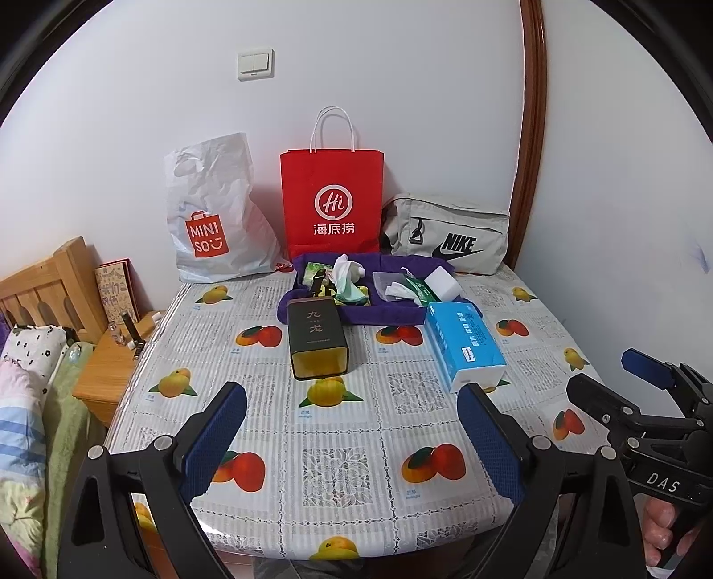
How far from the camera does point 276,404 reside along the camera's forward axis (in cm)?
35.2

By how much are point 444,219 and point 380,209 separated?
0.163 meters

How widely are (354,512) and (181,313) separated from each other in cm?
48.9

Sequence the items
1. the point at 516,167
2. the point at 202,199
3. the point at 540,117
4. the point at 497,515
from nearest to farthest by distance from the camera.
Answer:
the point at 497,515 → the point at 202,199 → the point at 540,117 → the point at 516,167

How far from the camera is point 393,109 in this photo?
1.854 feet

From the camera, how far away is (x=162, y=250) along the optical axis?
675 mm

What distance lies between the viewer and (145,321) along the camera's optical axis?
2.382 ft

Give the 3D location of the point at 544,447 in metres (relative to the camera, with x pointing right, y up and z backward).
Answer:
(0.062, -0.044, -0.064)

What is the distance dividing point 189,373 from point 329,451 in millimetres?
258

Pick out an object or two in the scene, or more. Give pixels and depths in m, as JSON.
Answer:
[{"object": "tin", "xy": [316, 338], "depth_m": 0.375}, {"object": "table", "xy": [356, 490], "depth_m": 0.263}, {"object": "purple cloth", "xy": [392, 311], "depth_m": 0.481}]

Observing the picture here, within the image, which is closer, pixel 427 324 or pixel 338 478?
pixel 338 478

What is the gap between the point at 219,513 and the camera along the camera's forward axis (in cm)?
21.9

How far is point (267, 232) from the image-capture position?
1.926 feet

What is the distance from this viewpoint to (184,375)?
375mm

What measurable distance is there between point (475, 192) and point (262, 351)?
2.445ft

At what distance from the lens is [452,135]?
2.033ft

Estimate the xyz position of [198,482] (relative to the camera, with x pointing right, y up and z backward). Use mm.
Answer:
(-49, -55, -64)

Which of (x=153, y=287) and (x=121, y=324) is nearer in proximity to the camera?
(x=121, y=324)
